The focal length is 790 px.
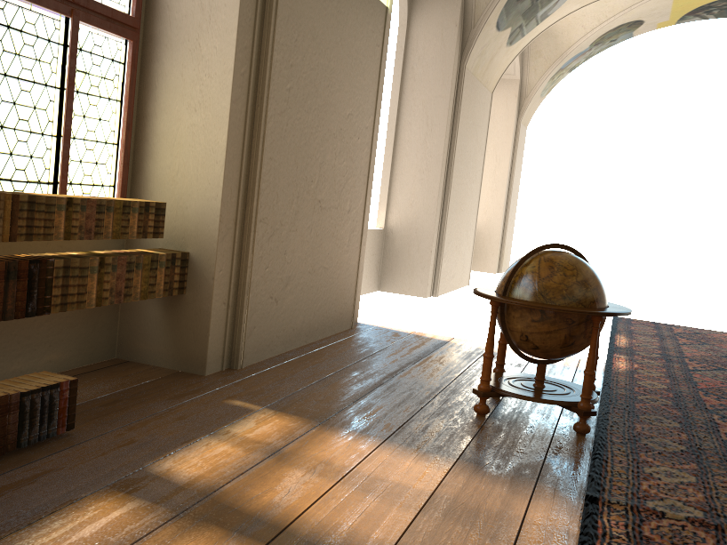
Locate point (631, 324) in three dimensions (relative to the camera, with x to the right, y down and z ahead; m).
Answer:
(4.53, 0.87, 13.47)

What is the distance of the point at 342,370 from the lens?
749 centimetres

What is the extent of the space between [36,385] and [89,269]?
3.67 feet

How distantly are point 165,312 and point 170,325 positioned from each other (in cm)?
12

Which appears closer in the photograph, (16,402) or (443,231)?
(16,402)

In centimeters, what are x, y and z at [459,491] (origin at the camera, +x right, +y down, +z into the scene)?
(56, 128, 464)

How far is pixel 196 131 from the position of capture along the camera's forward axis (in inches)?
258

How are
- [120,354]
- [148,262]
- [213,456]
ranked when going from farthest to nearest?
[120,354], [148,262], [213,456]

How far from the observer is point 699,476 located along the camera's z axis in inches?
211

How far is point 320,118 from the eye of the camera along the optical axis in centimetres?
809

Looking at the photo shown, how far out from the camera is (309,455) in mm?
4947

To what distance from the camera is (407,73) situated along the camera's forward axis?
46.0ft

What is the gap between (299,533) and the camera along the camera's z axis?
3.80 meters

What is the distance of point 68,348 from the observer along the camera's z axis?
20.7 ft

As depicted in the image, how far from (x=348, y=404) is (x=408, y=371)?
1621 mm

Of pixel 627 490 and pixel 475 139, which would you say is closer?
pixel 627 490

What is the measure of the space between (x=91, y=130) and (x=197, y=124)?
2.83ft

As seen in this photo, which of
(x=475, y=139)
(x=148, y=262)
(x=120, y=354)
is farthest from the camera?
(x=475, y=139)

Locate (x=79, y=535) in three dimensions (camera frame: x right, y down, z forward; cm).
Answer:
(-127, 118, 351)

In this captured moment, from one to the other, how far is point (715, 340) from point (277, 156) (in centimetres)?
857

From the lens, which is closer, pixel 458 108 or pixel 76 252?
pixel 76 252

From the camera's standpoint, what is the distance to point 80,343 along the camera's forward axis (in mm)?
6444

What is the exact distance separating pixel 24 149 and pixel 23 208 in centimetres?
100
